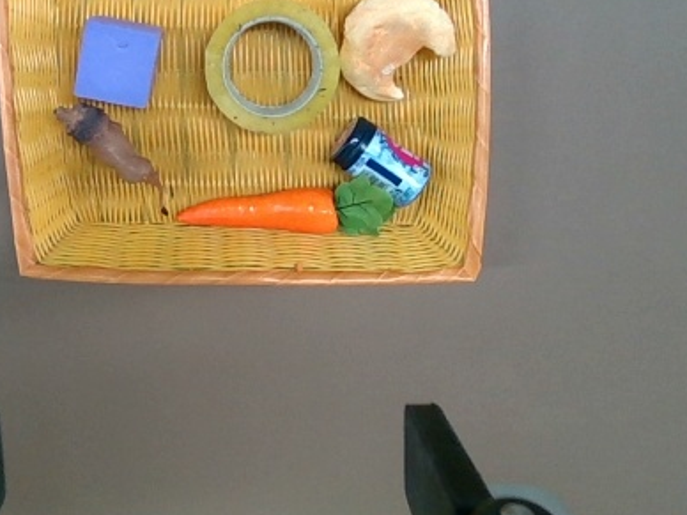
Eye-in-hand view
> In this picture, the tape is left of the gripper or right?
Options: left | right
right
> What is the vertical displacement of the tape from the gripper axis in the gripper frame?
Options: up by 5.5 cm | down by 5.5 cm
up by 5.5 cm
> How much reach is still needed along the approach axis to get level with the tape?
Options: 8.7 cm | 4.0 cm | 19.1 cm | 41.8 cm
41.8 cm
